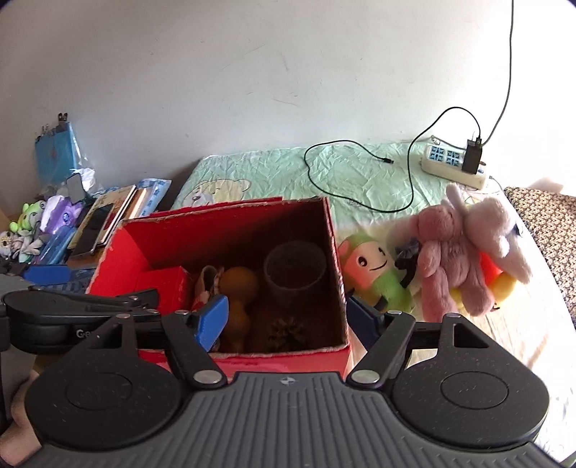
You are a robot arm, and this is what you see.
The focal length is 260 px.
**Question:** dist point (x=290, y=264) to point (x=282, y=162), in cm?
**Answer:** 33.3 centimeters

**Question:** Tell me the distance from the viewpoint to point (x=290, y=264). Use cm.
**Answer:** 39.4 centimeters

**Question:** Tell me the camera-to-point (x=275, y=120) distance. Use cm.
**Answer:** 64.6 centimeters

